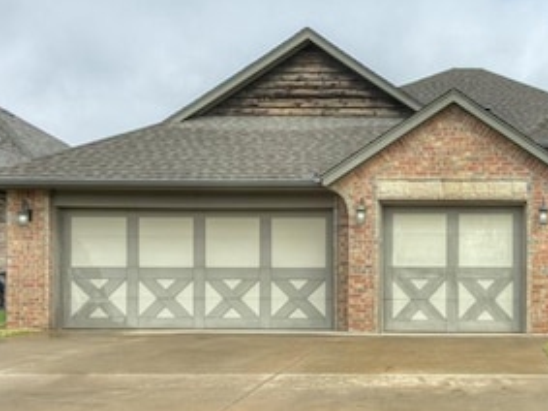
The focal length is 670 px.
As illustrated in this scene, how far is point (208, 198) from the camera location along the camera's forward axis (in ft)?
45.7

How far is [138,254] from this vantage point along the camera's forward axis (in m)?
14.4

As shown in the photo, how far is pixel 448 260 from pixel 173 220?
18.7 feet

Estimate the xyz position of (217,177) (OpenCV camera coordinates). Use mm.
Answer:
(-1029, -539, 13447)

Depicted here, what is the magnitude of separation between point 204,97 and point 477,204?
7.80 metres

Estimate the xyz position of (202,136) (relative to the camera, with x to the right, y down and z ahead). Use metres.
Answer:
(-1.56, -1.57, 15.95)

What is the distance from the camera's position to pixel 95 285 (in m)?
14.5

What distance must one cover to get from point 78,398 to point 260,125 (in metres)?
10.1

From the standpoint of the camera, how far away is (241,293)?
13850mm

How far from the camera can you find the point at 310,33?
1639 cm

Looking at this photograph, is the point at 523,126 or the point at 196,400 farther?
the point at 523,126

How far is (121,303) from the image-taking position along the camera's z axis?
1436 centimetres

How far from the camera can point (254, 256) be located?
13.9 m

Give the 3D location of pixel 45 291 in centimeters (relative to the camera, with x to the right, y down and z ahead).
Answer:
(-445, 174, 1440)

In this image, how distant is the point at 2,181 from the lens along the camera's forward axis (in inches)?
566

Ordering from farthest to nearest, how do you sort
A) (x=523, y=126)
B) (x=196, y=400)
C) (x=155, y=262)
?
1. (x=523, y=126)
2. (x=155, y=262)
3. (x=196, y=400)

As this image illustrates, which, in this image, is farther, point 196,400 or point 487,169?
point 487,169

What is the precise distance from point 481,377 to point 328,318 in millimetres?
5843

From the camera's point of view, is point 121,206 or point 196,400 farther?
point 121,206

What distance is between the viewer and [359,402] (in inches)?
263

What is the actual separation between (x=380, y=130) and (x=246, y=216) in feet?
13.0

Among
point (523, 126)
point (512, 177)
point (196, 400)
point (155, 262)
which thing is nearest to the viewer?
point (196, 400)

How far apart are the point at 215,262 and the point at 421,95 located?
9757 millimetres
